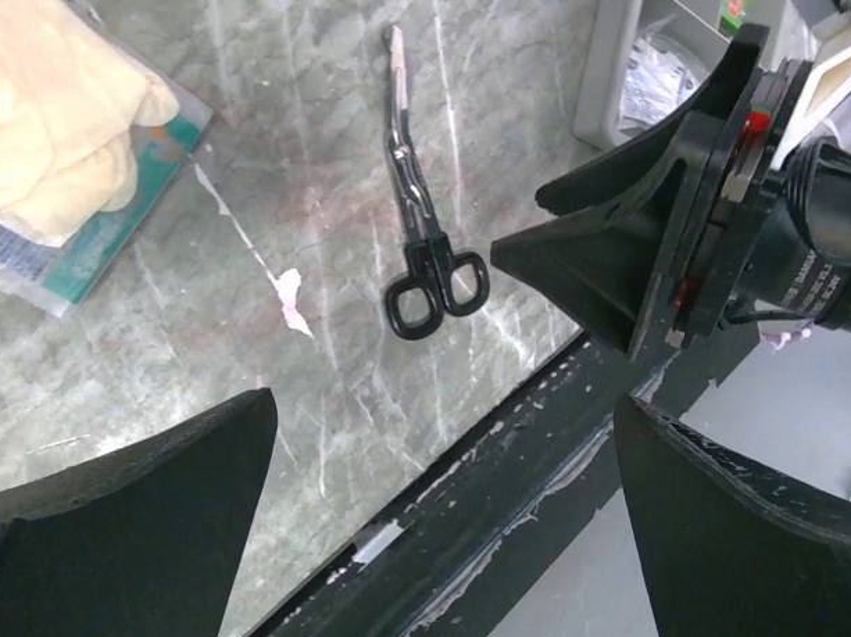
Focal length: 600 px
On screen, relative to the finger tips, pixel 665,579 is lower.
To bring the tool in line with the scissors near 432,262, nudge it left.
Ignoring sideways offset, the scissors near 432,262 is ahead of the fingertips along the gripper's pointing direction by 0.144 m.
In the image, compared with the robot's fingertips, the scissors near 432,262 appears higher.
